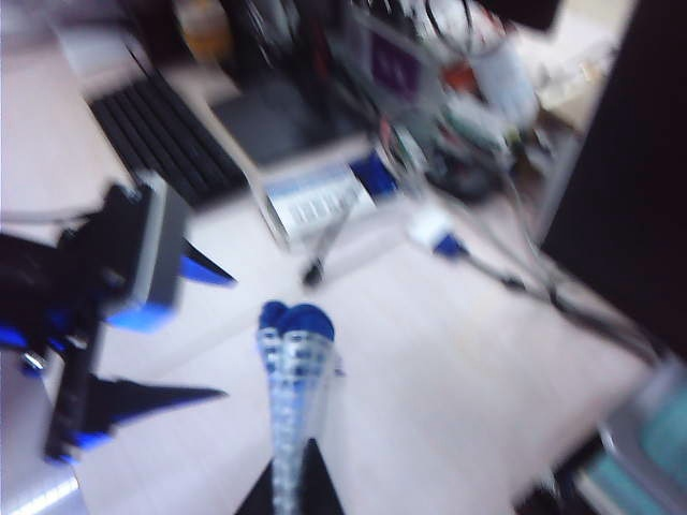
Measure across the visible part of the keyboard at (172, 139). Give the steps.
Physical span ≈ 13.9 cm
Edges: (132, 174), (197, 119)
Apparent span = sqrt((197 - 132)^2 + (174 - 119)^2) = 85 px
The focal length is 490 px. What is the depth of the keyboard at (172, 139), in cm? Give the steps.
Depth = focal length * physical span / apparent span = 490 * 13.9 / 85 = 80.1 cm
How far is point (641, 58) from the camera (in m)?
0.279
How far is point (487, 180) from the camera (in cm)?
69.6
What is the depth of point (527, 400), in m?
0.520
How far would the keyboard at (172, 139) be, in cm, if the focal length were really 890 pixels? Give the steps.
Depth = focal length * physical span / apparent span = 890 * 13.9 / 85 = 145.5 cm
